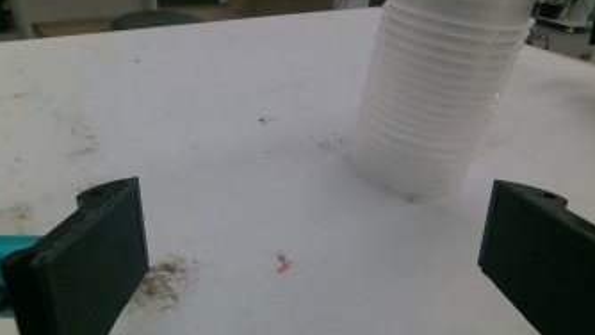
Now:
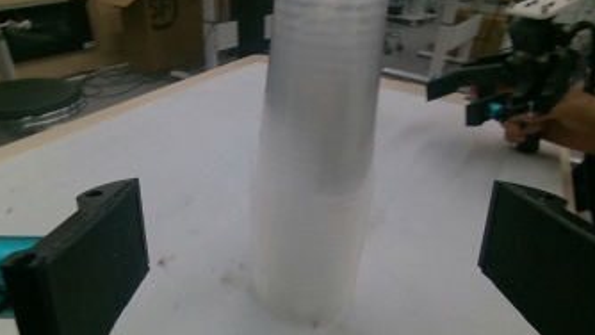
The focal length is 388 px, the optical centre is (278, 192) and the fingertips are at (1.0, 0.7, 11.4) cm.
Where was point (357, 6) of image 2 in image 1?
out of view
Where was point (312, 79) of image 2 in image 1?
out of view
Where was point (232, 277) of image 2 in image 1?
[330, 145]
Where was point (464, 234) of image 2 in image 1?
out of view
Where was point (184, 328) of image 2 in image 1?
[274, 169]
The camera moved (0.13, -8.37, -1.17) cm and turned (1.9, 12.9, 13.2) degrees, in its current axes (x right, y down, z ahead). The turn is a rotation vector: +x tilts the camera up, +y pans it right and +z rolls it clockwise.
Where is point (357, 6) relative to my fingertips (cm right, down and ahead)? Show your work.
Same point in image 1: out of view, so can't triangulate
Estimated depth ~ 15.9 cm
Right of the camera = (x - centre x) * depth / focal length = (357 - 278) * 15.9 / 388 = 3.2 cm
Down from the camera = (y - centre y) * depth / focal length = (6 - 192) * 15.9 / 388 = -7.6 cm
Offset = (right, down, depth) - fingertips = (3.2, -7.6, 15.9) - (1.0, 0.7, 11.4) = (2.2, -8.3, 4.5) cm
If I closed now, would that point be between the fingertips? no
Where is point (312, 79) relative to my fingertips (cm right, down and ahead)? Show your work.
Same point in image 1: out of view, so can't triangulate
Estimated depth ~ 17.2 cm
Right of the camera = (x - centre x) * depth / focal length = (312 - 278) * 17.2 / 388 = 1.5 cm
Down from the camera = (y - centre y) * depth / focal length = (79 - 192) * 17.2 / 388 = -5.0 cm
Offset = (right, down, depth) - fingertips = (1.5, -5.0, 17.2) - (1.0, 0.7, 11.4) = (0.5, -5.7, 5.8) cm
If I closed now, would that point be between the fingertips? no
